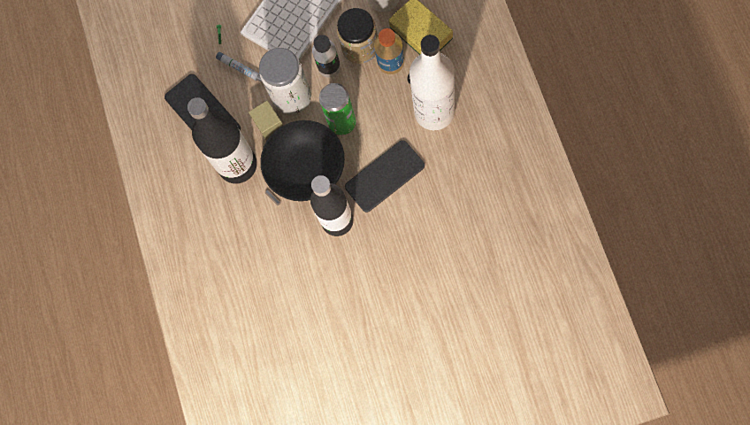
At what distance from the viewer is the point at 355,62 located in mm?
1897

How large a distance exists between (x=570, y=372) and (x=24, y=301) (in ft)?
4.65

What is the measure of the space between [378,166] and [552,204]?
1.067ft

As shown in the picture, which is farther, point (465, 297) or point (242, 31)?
point (242, 31)

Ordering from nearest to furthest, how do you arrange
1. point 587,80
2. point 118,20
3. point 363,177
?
point 363,177 < point 118,20 < point 587,80

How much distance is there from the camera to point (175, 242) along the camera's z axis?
1842 mm

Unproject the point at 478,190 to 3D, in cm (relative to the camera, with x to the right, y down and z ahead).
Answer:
(18.8, -4.0, 182.1)

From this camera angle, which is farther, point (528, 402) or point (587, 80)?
point (587, 80)

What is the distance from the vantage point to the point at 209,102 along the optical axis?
1901mm

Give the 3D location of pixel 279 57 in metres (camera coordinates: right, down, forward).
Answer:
(-0.169, -0.274, 1.758)

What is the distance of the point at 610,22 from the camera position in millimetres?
2531

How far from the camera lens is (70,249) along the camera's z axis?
2490 millimetres

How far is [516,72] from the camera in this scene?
1.88 meters

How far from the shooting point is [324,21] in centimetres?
192.0

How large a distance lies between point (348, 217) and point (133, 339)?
0.90m

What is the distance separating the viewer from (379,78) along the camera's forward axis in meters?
1.89

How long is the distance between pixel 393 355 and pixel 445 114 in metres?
0.44
